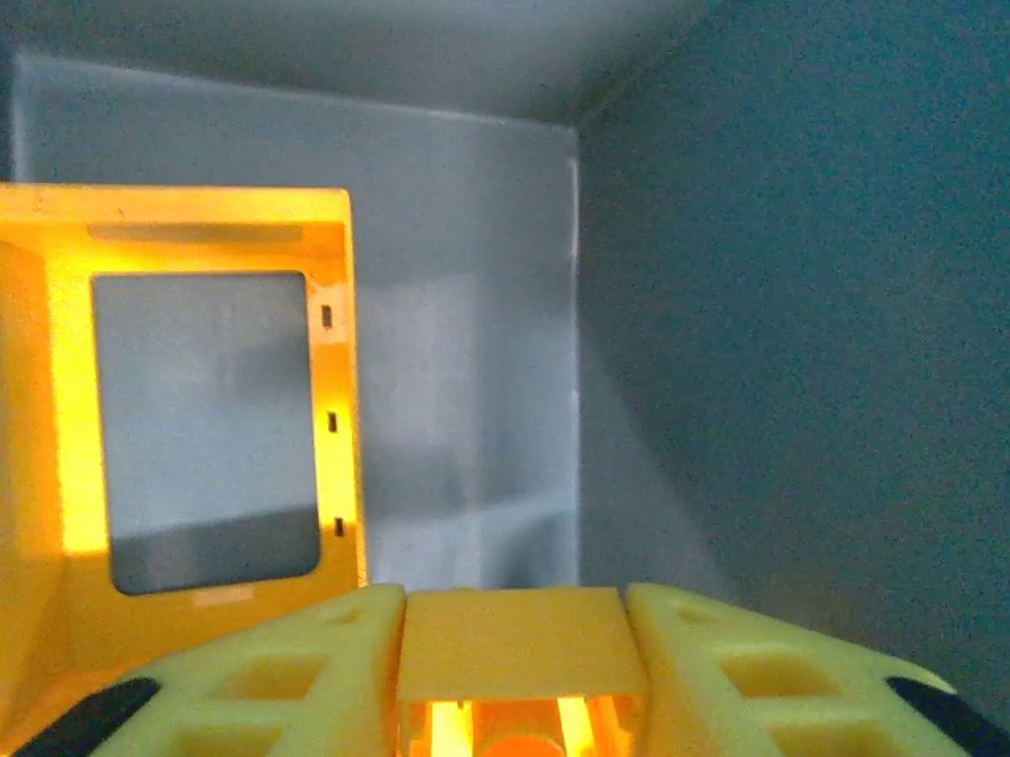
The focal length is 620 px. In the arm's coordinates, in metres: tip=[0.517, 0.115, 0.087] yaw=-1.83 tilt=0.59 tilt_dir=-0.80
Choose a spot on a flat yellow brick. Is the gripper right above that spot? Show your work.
Flat yellow brick: pixel (505, 637)
Spot straight below the gripper: (516, 614)
Gap right in the image ≈ -0.005 m
Gap up in the image ≈ 0.000 m
Image right, in the arm's axes = (cos(yaw), sin(yaw)) = (cos(-1.83), sin(-1.83)) = (-0.256, -0.967)
Image up, in the arm's axes = (-sin(yaw), cos(yaw)) = (0.967, -0.256)
Move = gap right · image right + gap up · image up = -0.005 · (-0.256, -0.967) + 0.000 · (0.967, -0.256) = (0.001, 0.005) m
Goal = tip + move = (0.517, 0.115) + (0.001, 0.005) = (0.518, 0.120) m
Distance to move = √(0.001² + 0.005²) = 0.005 m
Lined up (within 0.02 m)? 0.005 < 0.02, so yes
